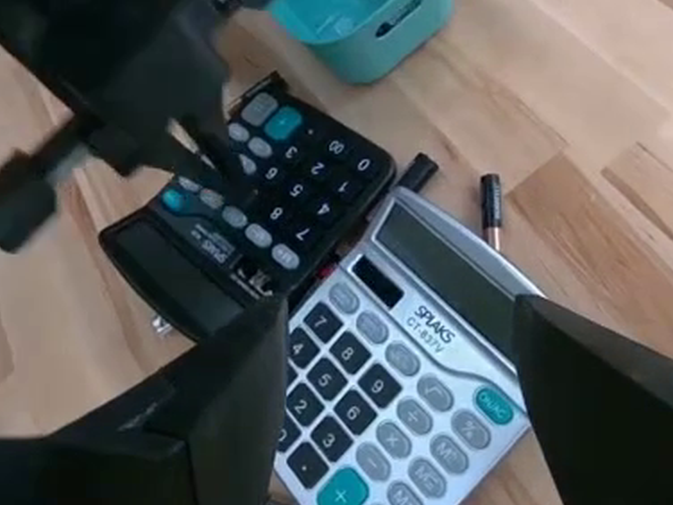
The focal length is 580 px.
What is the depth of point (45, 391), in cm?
36.5
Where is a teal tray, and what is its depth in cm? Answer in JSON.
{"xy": [392, 9], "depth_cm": 30.7}
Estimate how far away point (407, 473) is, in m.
0.247
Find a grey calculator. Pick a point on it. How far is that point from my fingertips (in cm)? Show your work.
Where the fingertips would meet: pixel (410, 320), depth ~ 10.9 cm
Grey calculator: pixel (405, 418), depth ~ 25.4 cm
Forward = object depth - fingertip depth = 25.4 - 10.9 = 14.5 cm
Right of the fingertips ~ 1.2 cm
Down from the fingertips ~ 6.8 cm
Distance = sqrt(forward**2 + right**2 + down**2) = sqrt(14.5**2 + 1.2**2 + 6.8**2) = 16.1 cm
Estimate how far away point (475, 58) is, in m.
0.338
